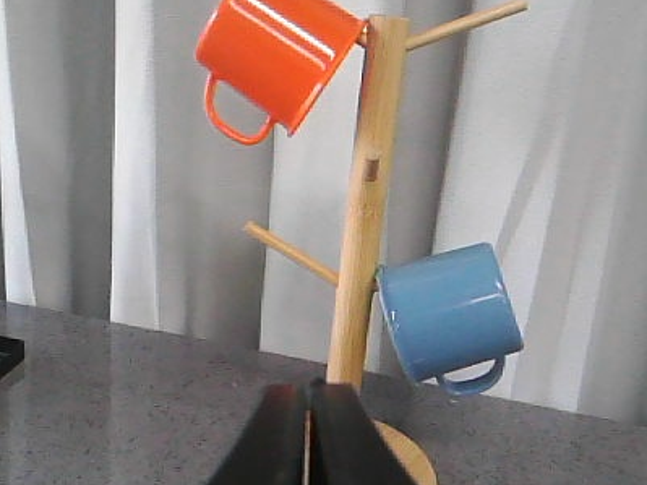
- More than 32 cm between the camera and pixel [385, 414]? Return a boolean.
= true
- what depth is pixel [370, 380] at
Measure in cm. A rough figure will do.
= 63
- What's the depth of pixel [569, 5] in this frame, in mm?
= 507
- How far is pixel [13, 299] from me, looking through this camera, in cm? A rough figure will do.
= 71
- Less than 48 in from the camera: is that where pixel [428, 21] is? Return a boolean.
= true
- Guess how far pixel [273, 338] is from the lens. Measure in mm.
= 662
